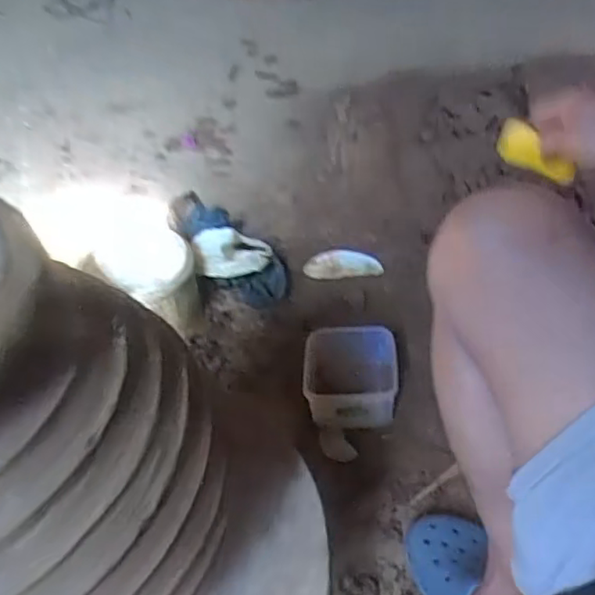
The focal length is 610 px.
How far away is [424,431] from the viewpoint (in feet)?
2.855

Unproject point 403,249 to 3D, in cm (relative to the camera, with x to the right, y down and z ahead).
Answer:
(20.5, -9.2, 117.0)

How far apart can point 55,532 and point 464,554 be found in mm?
546

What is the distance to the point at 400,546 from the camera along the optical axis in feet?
2.495

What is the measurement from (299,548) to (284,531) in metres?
0.019

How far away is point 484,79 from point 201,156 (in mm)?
636

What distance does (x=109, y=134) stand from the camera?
1.479m

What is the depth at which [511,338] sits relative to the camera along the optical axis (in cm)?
45.4

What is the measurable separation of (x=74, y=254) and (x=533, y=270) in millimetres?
1293

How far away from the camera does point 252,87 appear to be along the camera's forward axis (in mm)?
1576

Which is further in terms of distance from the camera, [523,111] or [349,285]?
[523,111]

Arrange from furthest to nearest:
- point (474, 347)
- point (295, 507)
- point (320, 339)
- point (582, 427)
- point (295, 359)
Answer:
point (295, 359), point (320, 339), point (295, 507), point (474, 347), point (582, 427)

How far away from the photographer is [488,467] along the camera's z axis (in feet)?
1.617

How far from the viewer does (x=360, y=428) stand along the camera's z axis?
88.0 centimetres

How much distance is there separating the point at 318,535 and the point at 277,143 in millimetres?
1124

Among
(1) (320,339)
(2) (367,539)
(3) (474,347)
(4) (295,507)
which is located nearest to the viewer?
(3) (474,347)

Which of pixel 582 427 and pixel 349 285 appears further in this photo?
pixel 349 285

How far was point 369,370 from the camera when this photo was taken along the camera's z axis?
3.000ft

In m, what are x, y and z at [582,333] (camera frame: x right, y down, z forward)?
(0.213, 0.027, 0.437)

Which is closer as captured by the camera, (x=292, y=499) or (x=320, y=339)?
(x=292, y=499)

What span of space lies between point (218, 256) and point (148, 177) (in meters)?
0.462

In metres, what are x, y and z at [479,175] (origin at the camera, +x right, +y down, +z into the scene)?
(0.343, -0.227, 1.134)

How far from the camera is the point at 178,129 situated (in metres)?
1.485
